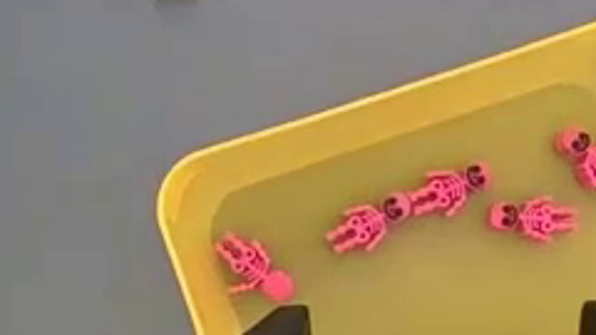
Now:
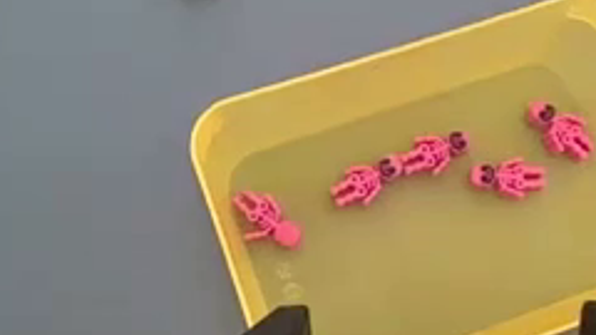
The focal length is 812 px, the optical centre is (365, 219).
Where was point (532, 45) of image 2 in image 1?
[567, 68]
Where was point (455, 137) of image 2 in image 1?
[473, 172]
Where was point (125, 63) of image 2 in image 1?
[88, 81]
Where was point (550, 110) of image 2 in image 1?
[584, 139]
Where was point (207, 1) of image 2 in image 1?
[184, 6]
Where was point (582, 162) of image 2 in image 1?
out of view
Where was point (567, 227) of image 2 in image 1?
out of view
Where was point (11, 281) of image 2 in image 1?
out of view
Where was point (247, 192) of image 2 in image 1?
[231, 238]
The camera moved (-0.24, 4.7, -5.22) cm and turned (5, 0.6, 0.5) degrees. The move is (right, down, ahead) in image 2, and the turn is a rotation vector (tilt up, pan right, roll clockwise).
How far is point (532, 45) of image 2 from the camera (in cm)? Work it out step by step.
Same point in image 1: (567, 68)
Lens distortion: small
Without the rotation = (567, 68) rotated by (-5, -0.6, -0.5) degrees = (555, 139)
Shift in y = 139 − 45 = 94 px
Pixels from centre = 139 − 219 = -80 px
Depth = (focal length × move down − pixels from centre × move ahead) / shift = (812 × 4.7 − (-80) × (-5.22)) / 94 = (3816.4 − 417.6) / 94 = 3398.8 / 94 = 36.2 cm
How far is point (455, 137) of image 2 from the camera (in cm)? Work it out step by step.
Same point in image 1: (473, 172)
Lens distortion: small
Without the rotation = (473, 172) rotated by (-5, -0.6, -0.5) degrees = (464, 242)
Shift in y = 242 − 137 = 105 px
Pixels from centre = 242 − 219 = 23 px
Depth = (focal length × move down − pixels from centre × move ahead) / shift = (812 × 4.7 − 23 × (-5.22)) / 105 = (3816.4 − (-120.06)) / 105 = 3936.46 / 105 = 37.5 cm
